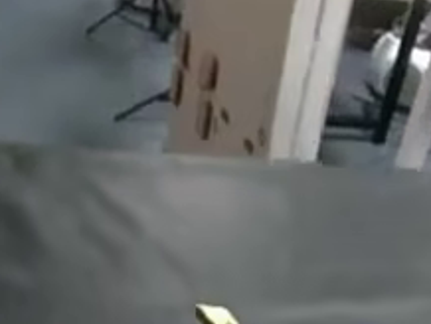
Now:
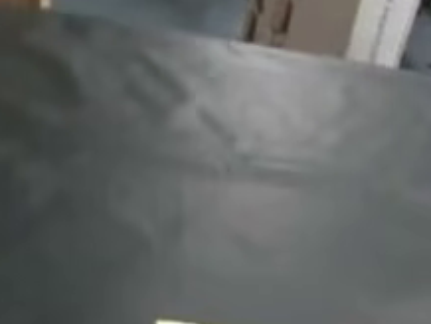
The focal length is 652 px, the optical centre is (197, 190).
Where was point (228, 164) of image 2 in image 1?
[188, 304]
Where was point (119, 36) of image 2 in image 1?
[66, 166]
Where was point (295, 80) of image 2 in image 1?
[238, 192]
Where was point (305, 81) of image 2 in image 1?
[247, 193]
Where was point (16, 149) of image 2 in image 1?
out of view
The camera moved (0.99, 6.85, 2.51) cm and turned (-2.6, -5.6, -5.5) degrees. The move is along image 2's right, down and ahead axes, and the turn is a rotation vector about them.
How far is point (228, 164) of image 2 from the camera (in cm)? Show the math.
In image 1: (188, 304)
Lens distortion: small
With the camera's turn undone = (188, 304) rotated by (2.6, 5.6, 5.5) degrees = (242, 276)
Parallax in y = 276 − 164 = 112 px
Pixels from centre = 276 − 190 = 86 px
Depth = (focal length × move down − pixels from centre × move ahead) ÷ parallax = (652 × 6.85 − 86 × 2.51) ÷ 112 = (4466.2 − 215.86) ÷ 112 = 4250.34 ÷ 112 = 37.9 cm
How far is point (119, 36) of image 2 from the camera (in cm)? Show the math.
In image 1: (66, 166)
Lens distortion: small
With the camera's turn undone = (66, 166) rotated by (2.6, 5.6, 5.5) degrees = (135, 128)
Parallax in y = 128 − 36 = 92 px
Pixels from centre = 128 − 190 = -62 px
Depth = (focal length × move down − pixels from centre × move ahead) ÷ parallax = (652 × 6.85 − (-62) × 2.51) ÷ 92 = (4466.2 − (-155.62)) ÷ 92 = 4621.82 ÷ 92 = 50.2 cm
